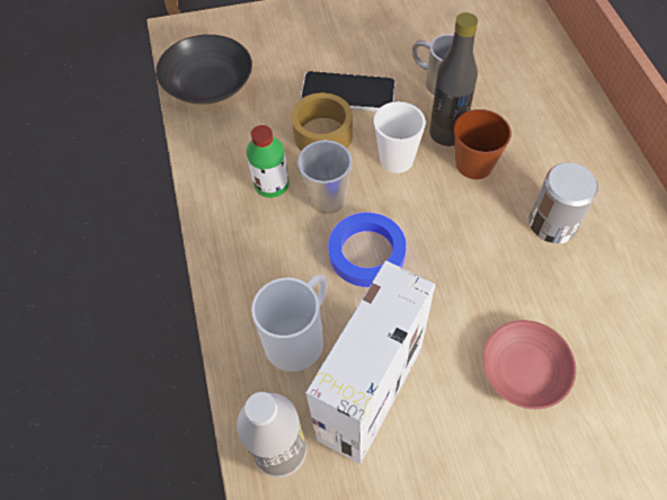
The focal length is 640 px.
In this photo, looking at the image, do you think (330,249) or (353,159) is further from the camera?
(353,159)

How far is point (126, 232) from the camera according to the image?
173.0cm

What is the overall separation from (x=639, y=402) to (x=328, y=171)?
0.544 meters

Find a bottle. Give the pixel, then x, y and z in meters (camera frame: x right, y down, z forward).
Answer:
(267, 162), at (-0.093, -0.124, 0.924)

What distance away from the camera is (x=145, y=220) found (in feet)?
5.734

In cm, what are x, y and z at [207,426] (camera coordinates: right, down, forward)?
(-27.7, 39.3, 146.4)

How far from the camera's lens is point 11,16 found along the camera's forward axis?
2.163 m

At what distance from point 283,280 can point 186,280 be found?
909 millimetres

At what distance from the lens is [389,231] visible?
0.930 meters

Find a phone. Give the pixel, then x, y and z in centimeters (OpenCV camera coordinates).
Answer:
[352,89], at (3.2, -27.5, 109.5)

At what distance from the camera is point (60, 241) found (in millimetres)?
1723

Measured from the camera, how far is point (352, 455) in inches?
30.38

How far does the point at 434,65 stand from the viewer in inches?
41.05

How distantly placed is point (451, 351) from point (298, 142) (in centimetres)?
41.4

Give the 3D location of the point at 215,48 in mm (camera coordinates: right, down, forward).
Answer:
(-203, -350, 1135)

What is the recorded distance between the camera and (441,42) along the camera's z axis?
3.482 feet

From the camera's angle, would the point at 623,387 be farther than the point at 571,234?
No

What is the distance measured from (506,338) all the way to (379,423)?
21.2cm
